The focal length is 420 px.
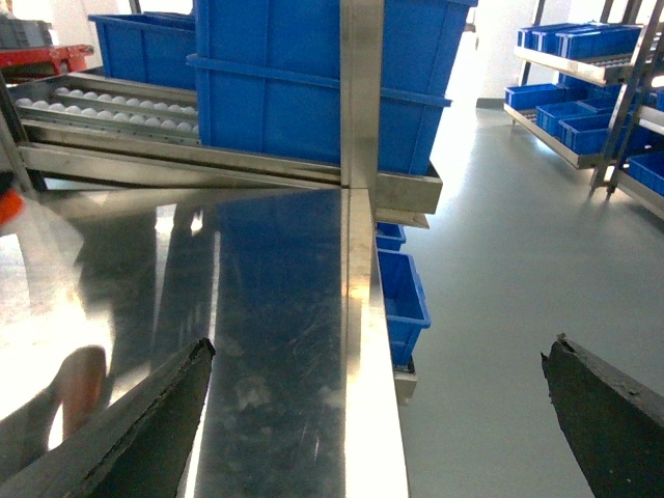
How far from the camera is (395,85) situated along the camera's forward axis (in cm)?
73.4

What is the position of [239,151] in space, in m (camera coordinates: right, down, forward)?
(-0.184, -0.198, 0.778)

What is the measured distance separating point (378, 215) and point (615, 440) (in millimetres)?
769

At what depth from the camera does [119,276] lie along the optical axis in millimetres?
505

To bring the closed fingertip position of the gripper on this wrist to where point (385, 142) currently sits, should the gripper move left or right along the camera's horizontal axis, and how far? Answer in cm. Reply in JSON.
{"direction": "right", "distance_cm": 8.3}

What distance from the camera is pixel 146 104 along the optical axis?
3.529 ft

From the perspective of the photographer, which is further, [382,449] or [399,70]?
[399,70]

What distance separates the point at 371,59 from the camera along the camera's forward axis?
2.067 ft

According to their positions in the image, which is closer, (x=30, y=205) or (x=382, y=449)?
(x=382, y=449)

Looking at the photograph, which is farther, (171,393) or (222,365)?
(222,365)

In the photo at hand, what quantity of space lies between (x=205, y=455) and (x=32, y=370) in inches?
7.74

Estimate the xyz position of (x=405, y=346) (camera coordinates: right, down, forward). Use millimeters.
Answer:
(178, 232, 1086)

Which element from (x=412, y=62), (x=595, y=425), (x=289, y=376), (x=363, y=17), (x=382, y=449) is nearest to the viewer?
(x=595, y=425)

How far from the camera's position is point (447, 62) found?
2.314 ft

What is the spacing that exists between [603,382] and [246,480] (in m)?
0.27

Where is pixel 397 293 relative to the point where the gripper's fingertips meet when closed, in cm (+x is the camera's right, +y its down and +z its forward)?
(18.8, 9.3, 124.6)

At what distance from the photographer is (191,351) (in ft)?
0.31

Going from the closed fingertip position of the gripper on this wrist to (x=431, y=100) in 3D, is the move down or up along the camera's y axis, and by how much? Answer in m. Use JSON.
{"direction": "up", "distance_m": 0.303}

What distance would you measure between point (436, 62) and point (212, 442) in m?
0.67

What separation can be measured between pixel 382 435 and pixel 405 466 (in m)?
0.03

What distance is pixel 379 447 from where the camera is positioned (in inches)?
12.03

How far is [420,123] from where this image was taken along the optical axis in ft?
2.50

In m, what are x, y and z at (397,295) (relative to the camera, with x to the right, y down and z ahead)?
(0.197, 0.122, 1.343)

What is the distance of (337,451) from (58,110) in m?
1.02

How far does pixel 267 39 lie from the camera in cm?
70.7

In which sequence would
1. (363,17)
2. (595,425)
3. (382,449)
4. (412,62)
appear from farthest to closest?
(412,62) → (363,17) → (382,449) → (595,425)

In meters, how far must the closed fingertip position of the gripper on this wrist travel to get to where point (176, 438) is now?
0.05
